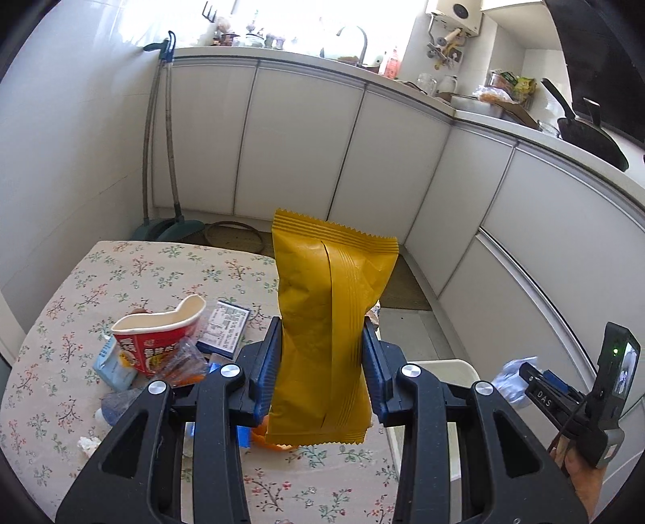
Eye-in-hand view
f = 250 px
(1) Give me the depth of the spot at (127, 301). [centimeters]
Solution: Depth: 32.1 centimeters.
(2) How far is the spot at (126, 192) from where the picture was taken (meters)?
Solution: It's 0.661 meters away.
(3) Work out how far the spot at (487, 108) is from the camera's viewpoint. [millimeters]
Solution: Maybe 651 millimeters.
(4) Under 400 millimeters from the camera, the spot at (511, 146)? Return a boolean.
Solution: false
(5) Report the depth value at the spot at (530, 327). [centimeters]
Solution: Close to 44.7 centimeters.
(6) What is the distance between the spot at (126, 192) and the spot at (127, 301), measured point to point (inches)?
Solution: Close to 23.5 inches.
